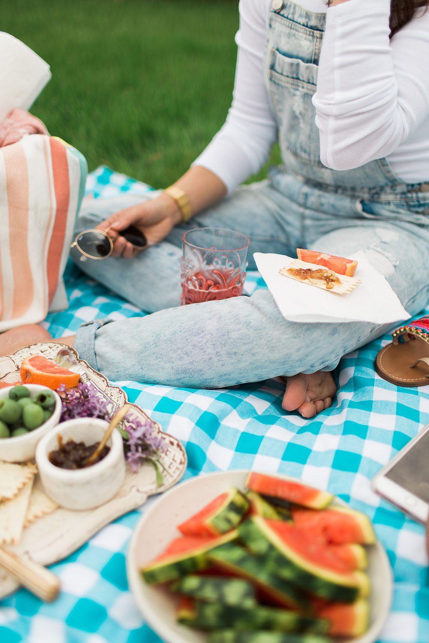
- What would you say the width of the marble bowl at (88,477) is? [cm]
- around 8.4 cm
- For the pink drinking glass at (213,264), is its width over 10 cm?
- nope
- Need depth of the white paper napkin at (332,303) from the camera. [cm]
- around 85.2 cm
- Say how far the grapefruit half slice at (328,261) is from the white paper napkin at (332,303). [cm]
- around 8.2 cm
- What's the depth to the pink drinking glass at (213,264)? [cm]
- around 98.2 cm
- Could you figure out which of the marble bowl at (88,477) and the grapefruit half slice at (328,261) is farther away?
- the grapefruit half slice
